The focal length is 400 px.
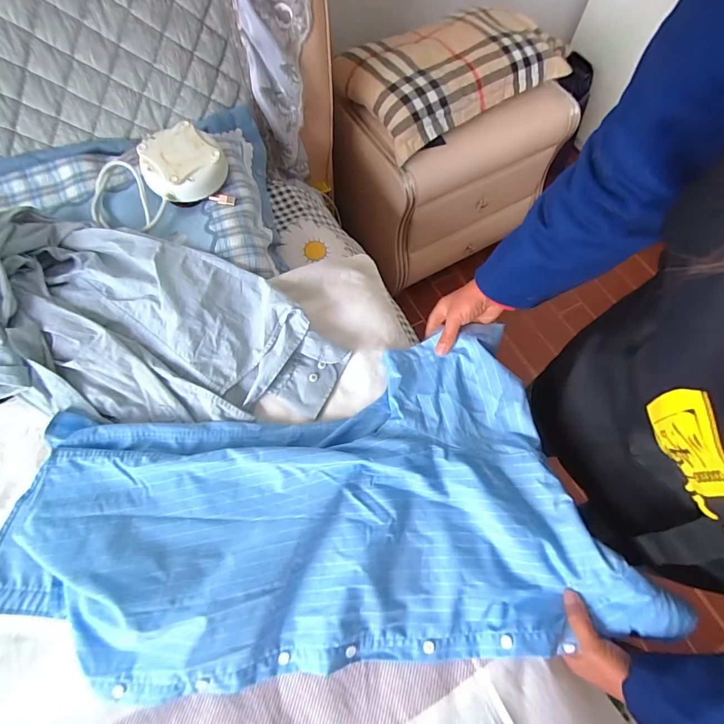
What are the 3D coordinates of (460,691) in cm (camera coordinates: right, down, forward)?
(10.2, 34.2, 41.4)

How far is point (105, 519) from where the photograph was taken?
448 mm

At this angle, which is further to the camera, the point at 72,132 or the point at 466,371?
the point at 72,132

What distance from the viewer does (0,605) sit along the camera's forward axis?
43.2cm

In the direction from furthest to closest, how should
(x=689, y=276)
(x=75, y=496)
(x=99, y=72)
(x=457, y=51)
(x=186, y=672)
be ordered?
(x=457, y=51)
(x=99, y=72)
(x=75, y=496)
(x=186, y=672)
(x=689, y=276)

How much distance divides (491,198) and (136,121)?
846mm

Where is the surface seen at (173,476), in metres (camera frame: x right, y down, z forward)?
(-0.222, 0.135, 0.470)

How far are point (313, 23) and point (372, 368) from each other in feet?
2.004

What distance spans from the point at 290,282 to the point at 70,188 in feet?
1.209

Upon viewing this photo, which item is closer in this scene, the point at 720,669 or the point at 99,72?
the point at 720,669

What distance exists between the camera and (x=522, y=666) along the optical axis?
1.390 feet

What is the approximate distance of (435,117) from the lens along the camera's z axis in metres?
0.865

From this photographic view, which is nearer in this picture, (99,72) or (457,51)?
(99,72)

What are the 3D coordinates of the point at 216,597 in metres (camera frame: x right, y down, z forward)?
(-0.147, 0.237, 0.403)

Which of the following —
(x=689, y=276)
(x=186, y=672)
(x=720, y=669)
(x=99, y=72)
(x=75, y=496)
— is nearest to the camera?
(x=689, y=276)

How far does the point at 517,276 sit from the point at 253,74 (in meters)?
0.600

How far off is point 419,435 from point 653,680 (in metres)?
0.297

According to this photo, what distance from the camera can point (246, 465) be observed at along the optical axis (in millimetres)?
473

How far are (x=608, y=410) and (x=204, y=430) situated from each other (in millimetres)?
504

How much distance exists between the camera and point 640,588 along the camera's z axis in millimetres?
400

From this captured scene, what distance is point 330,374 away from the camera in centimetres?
55.1

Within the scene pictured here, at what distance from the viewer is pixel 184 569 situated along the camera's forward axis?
423 mm

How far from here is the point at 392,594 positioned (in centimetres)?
43.6
